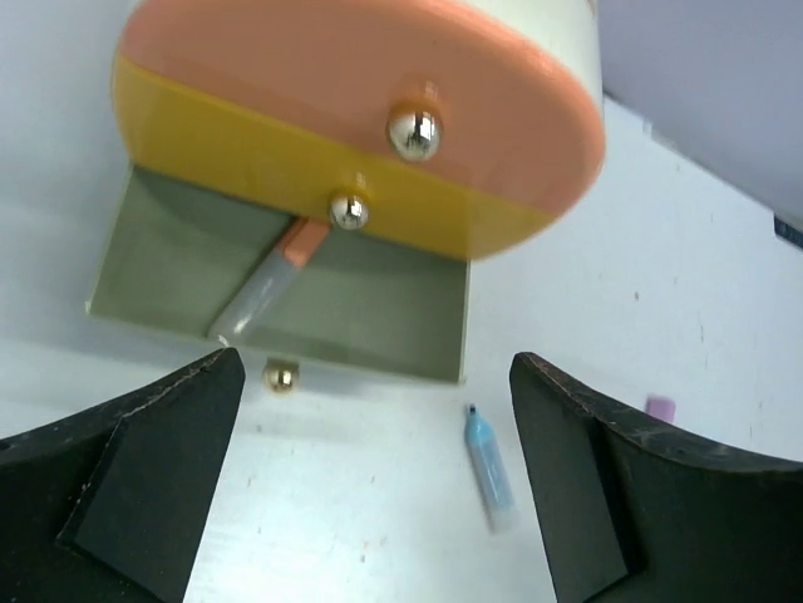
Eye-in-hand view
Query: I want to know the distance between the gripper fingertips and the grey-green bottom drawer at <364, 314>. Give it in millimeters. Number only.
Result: 220
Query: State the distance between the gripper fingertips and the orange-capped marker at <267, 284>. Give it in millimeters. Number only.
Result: 208
